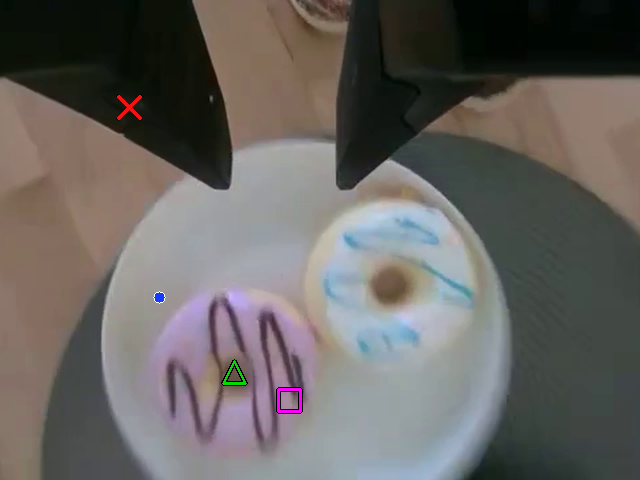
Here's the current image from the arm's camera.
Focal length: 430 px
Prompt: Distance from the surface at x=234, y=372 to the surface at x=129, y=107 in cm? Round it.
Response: 16 centimeters

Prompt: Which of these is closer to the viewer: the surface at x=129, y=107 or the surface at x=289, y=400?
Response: The surface at x=129, y=107

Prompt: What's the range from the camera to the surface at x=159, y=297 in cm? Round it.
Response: 21 centimeters

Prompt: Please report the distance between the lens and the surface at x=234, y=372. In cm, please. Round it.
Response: 20 centimeters

